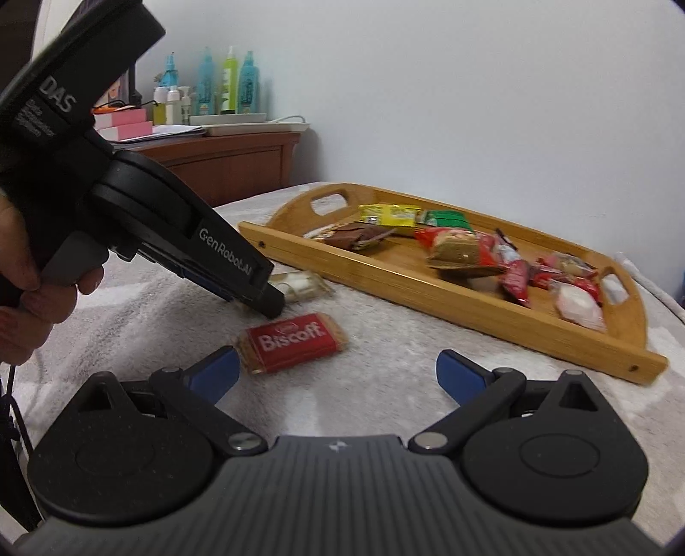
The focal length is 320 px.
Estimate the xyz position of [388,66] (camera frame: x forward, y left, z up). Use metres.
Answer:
(0.586, -0.107, 0.449)

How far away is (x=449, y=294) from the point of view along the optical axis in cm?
20.4

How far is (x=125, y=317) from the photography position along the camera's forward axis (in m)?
0.20

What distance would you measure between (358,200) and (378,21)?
19.14 inches

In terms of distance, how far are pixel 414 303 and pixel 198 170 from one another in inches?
17.30

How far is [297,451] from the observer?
0.05 m

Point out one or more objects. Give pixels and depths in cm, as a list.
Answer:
- red Biscoff biscuit (295, 339): 18.1 cm

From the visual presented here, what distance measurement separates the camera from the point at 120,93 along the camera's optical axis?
1.831 ft

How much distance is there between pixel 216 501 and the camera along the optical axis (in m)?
0.04

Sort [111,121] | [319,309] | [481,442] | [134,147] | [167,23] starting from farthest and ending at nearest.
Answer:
[167,23] → [111,121] → [134,147] → [319,309] → [481,442]

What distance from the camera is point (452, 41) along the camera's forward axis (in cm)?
49.6

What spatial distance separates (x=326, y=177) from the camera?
76.8 centimetres

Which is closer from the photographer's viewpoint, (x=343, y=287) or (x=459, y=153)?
(x=343, y=287)

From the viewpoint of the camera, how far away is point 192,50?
836 millimetres

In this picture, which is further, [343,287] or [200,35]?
[200,35]

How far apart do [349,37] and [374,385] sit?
29.26 inches

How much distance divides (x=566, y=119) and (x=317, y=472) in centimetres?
67.6

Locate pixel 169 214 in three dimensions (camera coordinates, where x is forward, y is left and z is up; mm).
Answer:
(92, 55, 19)
